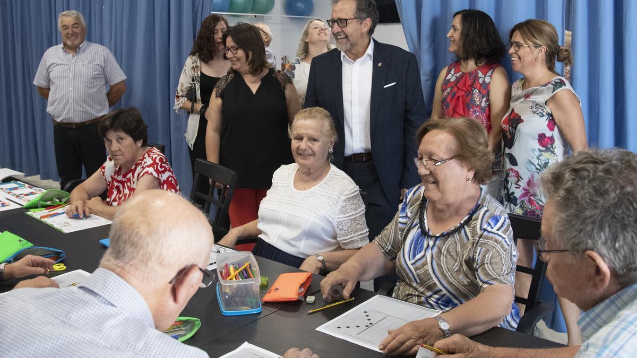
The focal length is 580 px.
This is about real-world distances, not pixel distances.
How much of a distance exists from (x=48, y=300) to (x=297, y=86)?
3208 mm

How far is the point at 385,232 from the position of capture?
2209 mm

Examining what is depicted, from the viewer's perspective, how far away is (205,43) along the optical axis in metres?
4.14

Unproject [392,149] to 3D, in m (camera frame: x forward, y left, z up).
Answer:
(3.18, -0.40, 0.16)

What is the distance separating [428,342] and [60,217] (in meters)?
1.98

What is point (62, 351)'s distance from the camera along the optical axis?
3.18ft

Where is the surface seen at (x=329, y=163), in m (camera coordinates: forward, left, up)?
(2.70, -0.05, 0.07)

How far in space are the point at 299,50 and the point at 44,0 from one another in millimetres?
3886

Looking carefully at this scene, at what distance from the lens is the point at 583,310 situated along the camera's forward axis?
116 cm

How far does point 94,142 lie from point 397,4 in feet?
10.1

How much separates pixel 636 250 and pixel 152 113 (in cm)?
497

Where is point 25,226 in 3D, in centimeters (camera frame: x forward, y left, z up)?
(262, 132, -21)

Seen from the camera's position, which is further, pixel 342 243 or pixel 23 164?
pixel 23 164

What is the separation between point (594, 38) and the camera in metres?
2.88

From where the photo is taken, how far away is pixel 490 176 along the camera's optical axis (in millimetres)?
2010

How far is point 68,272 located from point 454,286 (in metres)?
1.33

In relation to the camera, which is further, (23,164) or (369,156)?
(23,164)

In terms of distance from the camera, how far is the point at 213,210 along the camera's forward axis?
509 centimetres

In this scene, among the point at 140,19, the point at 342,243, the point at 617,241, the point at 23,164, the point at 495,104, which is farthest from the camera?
the point at 23,164

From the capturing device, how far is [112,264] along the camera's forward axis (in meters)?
1.12

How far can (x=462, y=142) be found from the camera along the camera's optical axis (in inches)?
77.5

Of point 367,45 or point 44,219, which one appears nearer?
point 44,219

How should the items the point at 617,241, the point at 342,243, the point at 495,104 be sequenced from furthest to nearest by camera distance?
the point at 495,104 > the point at 342,243 > the point at 617,241
